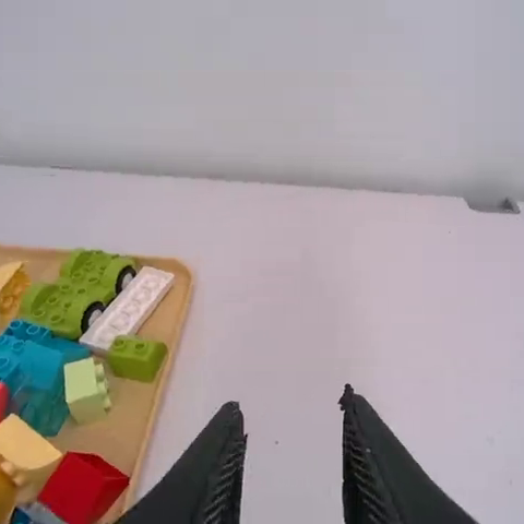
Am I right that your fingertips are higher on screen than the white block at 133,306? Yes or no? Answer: No.
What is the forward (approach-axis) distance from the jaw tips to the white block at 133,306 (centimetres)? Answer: The axial distance from the jaws to the white block at 133,306 is 24.1 cm.
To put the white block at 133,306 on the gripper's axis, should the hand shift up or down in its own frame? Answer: For pointing at the white block at 133,306, the required vertical shift in the end effector's frame is down.
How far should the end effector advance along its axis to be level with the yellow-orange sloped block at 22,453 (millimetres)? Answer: Along where the gripper points, the separation between its tips and the yellow-orange sloped block at 22,453 is 104 mm.
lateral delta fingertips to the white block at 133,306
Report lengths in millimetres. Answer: The horizontal offset in the image from the tool tip to the white block at 133,306 is 136 mm to the left.
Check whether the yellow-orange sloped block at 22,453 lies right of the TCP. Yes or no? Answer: no
